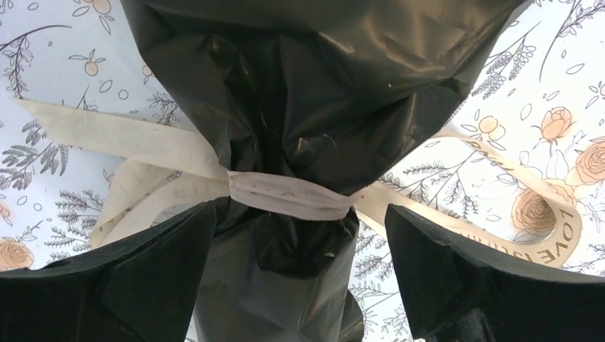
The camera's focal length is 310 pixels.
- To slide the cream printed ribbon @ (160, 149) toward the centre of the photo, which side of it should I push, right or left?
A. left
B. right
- A. left
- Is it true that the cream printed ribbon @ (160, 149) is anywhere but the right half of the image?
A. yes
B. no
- A. yes
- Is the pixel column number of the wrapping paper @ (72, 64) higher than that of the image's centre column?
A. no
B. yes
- A. no
